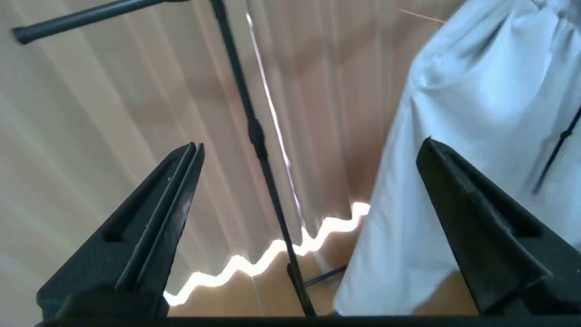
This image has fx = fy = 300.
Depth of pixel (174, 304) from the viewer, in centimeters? ~123.1 centimeters
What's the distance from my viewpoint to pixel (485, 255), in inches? ~4.2 inches
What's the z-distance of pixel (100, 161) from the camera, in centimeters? ~86.1 centimeters
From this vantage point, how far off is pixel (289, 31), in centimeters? ~80.6 centimeters
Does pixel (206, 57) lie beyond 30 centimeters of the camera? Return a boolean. True
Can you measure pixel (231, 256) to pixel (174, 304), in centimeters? ~29.5 centimeters
